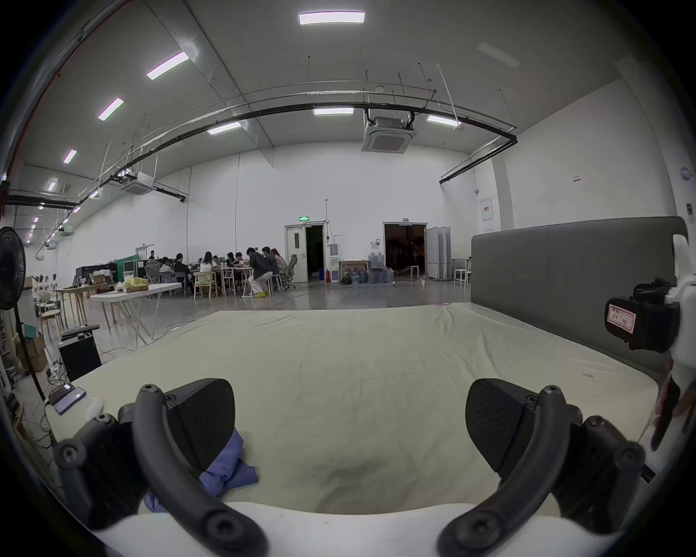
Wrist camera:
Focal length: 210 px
From the viewpoint of this photo, point 199,252 is 678 cm away.
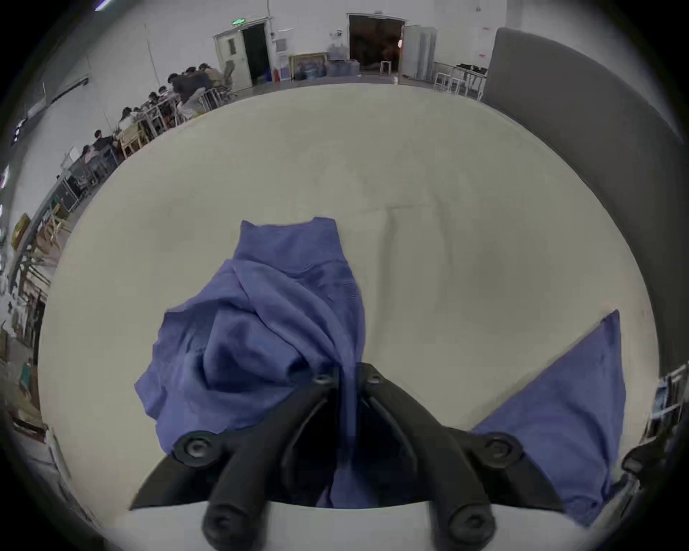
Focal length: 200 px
From the viewpoint of this photo, point 207,139 is 36 cm away.
